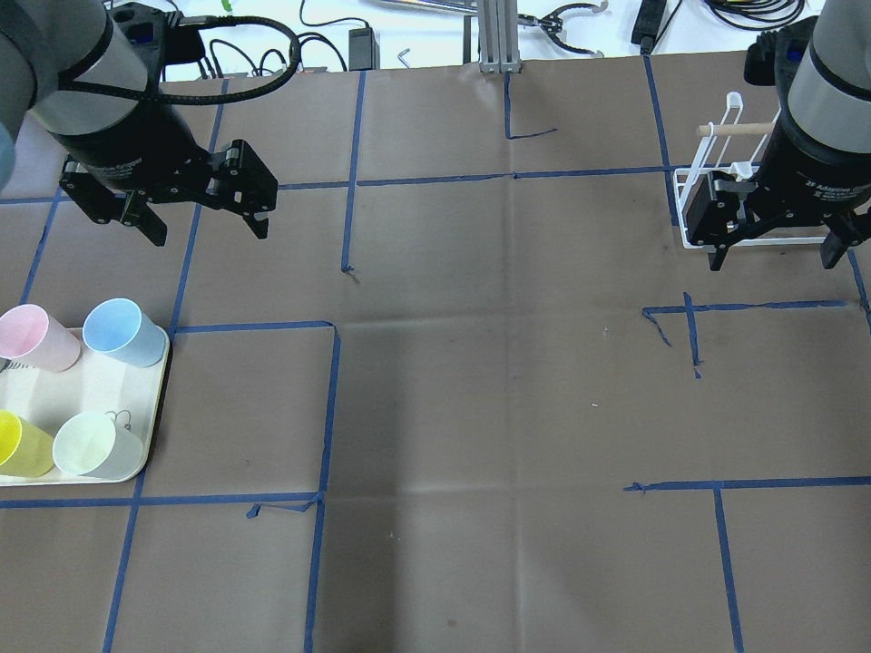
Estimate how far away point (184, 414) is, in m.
0.855
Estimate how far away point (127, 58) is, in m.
0.387
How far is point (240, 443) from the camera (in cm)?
82.9
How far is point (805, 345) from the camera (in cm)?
84.2
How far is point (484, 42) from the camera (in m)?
1.021
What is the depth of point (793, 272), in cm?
88.9
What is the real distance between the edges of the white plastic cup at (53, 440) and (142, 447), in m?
0.095
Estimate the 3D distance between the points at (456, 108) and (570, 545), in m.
0.702
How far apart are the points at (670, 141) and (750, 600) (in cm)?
66.2
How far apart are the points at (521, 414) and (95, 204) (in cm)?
52.1
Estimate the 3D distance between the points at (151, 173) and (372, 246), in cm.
50.9
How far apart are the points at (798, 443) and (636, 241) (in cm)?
34.8
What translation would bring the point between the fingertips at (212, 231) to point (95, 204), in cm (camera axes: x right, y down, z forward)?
-6.2, -1.1, -6.7
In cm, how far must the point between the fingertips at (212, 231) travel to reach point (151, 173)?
13.0
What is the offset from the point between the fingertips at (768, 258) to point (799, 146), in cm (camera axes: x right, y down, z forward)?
-4.4, -5.3, -14.7
